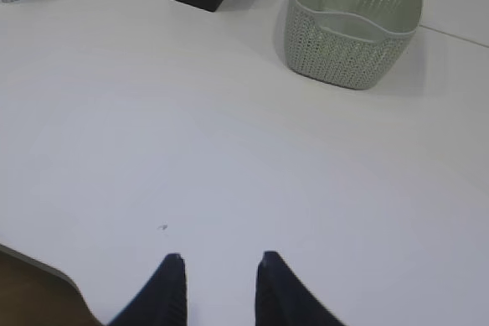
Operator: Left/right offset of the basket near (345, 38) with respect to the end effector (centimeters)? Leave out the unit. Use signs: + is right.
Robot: 14.7
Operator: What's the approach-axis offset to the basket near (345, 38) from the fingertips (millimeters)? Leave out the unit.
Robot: 380
